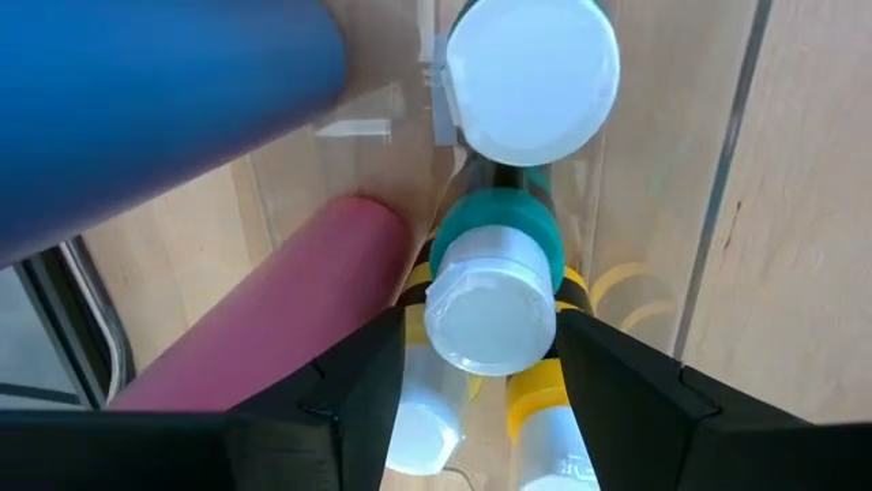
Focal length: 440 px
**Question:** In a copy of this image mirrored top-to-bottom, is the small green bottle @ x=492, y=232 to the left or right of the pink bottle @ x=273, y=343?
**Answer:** right

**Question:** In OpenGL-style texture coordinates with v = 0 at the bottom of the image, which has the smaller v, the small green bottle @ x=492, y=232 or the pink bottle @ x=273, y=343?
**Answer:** the pink bottle

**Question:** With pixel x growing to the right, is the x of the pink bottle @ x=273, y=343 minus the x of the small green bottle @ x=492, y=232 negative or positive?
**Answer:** negative

